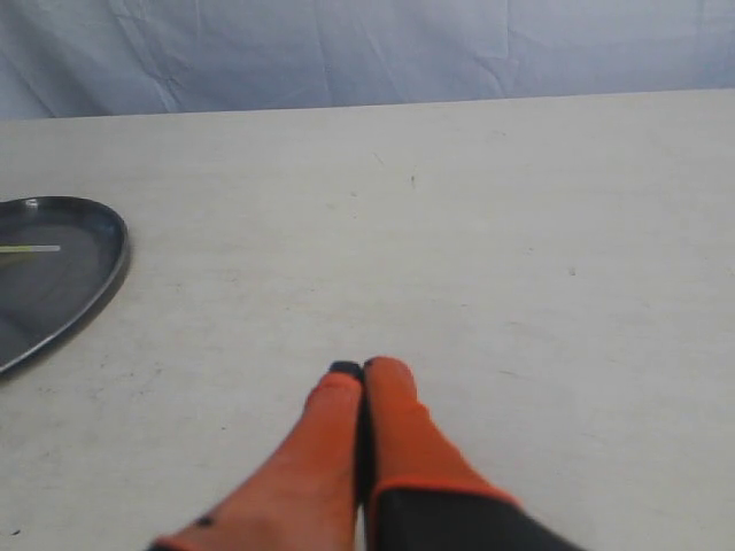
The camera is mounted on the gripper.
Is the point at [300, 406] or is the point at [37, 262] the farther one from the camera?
the point at [37, 262]
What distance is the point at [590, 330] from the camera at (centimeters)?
34.4 cm
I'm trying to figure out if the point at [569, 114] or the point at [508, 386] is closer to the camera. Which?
the point at [508, 386]
